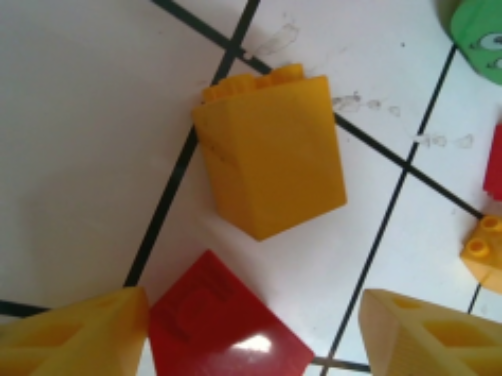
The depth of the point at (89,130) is 90 mm.
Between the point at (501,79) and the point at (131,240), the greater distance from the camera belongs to the point at (501,79).
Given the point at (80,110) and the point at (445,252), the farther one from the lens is the point at (445,252).
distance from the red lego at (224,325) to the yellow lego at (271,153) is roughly 54 mm
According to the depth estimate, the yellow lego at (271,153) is 81 mm from the camera.
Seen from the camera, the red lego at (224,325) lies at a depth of 93 mm.
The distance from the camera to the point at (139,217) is 99 mm.
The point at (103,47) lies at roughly 88 mm from the camera.
